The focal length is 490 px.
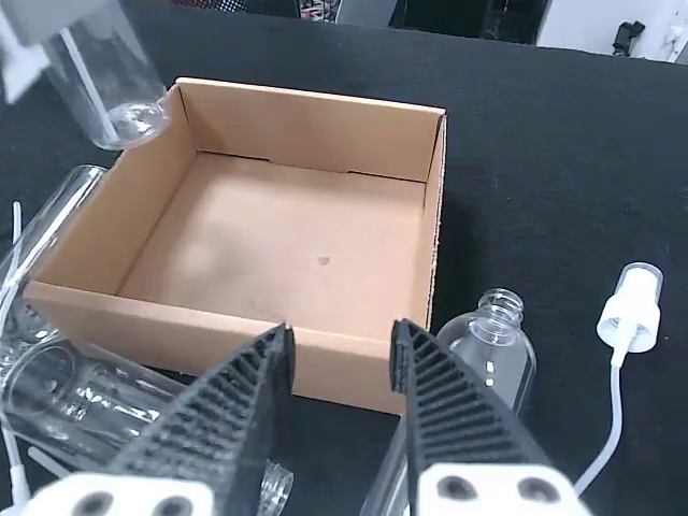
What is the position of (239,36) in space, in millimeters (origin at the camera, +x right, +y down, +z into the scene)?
(-84, -184, 414)

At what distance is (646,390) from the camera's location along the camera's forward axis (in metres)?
0.214

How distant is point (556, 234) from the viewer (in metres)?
0.270

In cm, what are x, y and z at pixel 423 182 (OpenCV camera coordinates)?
(5.0, -4.2, 29.0)

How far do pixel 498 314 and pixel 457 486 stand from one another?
0.137 meters

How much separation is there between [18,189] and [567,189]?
0.330 meters

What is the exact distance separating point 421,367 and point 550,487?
0.038 meters

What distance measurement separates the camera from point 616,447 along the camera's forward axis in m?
0.200

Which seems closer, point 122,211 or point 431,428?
point 431,428

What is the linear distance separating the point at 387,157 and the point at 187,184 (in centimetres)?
12.1

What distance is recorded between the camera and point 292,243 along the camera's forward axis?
267 mm

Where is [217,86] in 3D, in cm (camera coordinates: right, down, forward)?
(-6.7, -9.2, 27.1)

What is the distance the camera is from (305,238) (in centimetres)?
26.9

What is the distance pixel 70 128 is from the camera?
0.335 m

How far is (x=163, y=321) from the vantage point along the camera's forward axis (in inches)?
7.12

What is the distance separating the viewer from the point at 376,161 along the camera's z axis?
0.940 ft

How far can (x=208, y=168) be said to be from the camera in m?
0.303

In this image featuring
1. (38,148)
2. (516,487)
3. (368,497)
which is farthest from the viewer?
(38,148)

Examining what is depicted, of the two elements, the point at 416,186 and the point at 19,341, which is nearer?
the point at 19,341

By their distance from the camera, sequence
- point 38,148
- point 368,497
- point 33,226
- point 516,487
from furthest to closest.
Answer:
point 38,148 → point 33,226 → point 368,497 → point 516,487

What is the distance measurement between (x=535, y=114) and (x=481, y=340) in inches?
8.13

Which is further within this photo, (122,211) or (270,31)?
(270,31)
